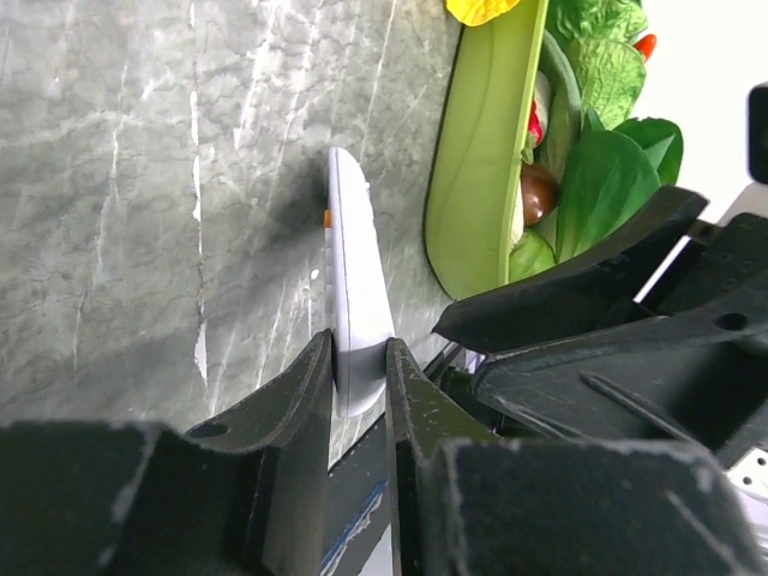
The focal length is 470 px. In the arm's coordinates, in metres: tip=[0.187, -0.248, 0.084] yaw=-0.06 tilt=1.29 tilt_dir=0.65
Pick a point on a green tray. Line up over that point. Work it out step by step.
Green tray: pixel (478, 161)
Where the gripper would land: (184, 321)
Error right in the image ≈ 0.274 m
Error up in the image ≈ 0.074 m
Image right, in the arm's axes = (cos(yaw), sin(yaw)) = (cos(-0.06), sin(-0.06)) = (0.998, -0.060)
Image up, in the arm's axes = (-sin(yaw), cos(yaw)) = (0.060, 0.998)
Move = error right × image right + error up × image up = 0.274 × (0.998, -0.060) + 0.074 × (0.060, 0.998) = (0.278, 0.057) m
Target = tip + move = (0.187, -0.248) + (0.278, 0.057) = (0.465, -0.191) m
Length of the move = √(0.278² + 0.057²) = 0.284 m
Lined up before the move (within 0.02 m)? 0.284 ≥ 0.02, so no
